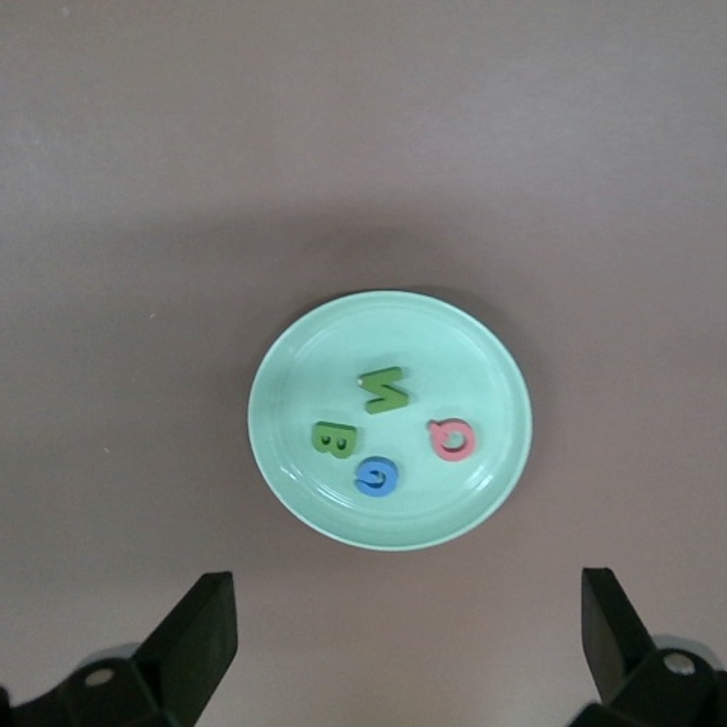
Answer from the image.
**How wide must the gripper open to fit around the light green plate located at column 459, row 374? Measure in meters.**
0.196 m.

**Where along the depth axis is the green letter located at column 377, row 382, counting from the camera? Measure in meters.**
0.419 m.

**what depth is the light green plate located at column 459, row 374 at
Measure in meters.**
0.422 m.

